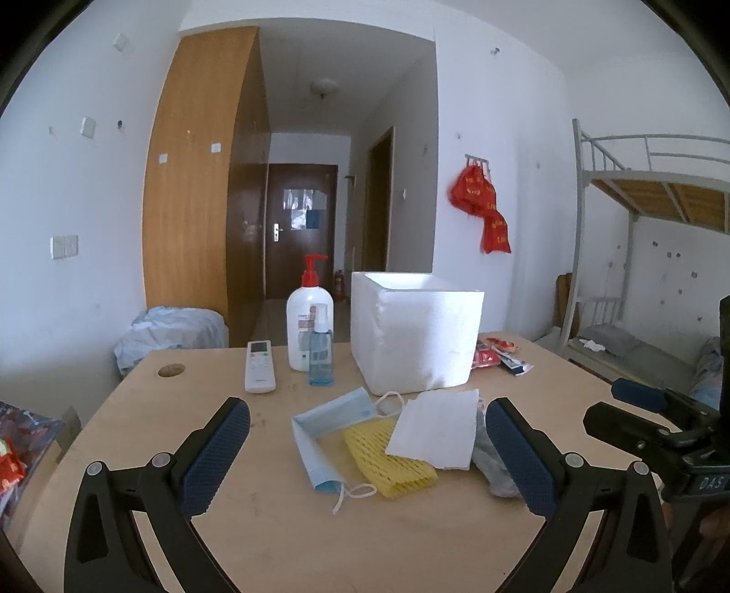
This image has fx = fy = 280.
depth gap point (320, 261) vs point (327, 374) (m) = 3.64
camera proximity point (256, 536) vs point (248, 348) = point (256, 536)
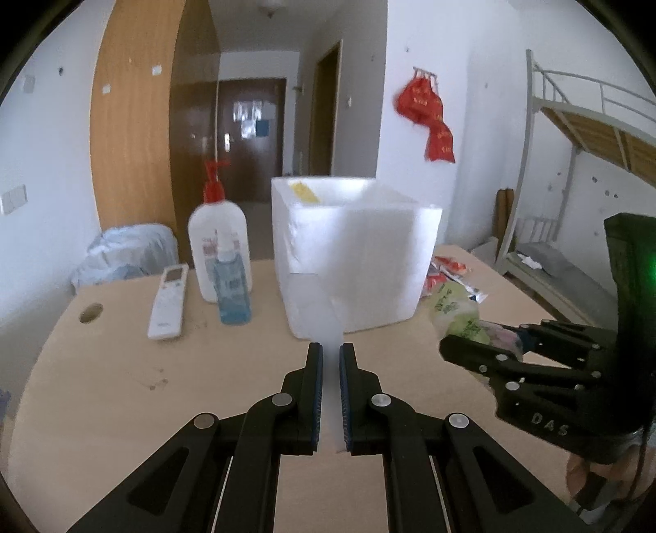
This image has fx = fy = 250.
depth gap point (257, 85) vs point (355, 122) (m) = 1.17
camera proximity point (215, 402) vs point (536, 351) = point (536, 351)
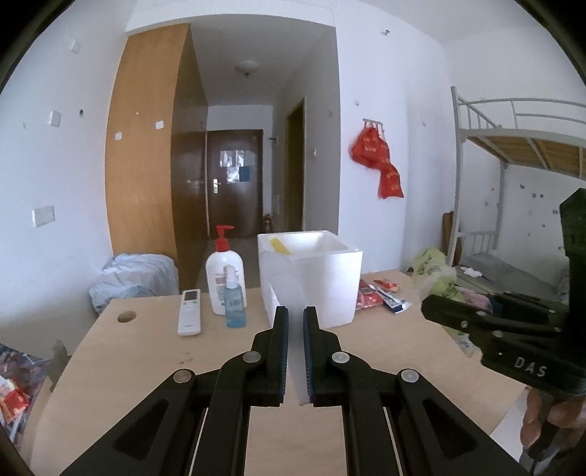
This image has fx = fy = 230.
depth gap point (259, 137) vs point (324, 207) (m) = 1.72
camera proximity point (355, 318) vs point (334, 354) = point (334, 354)
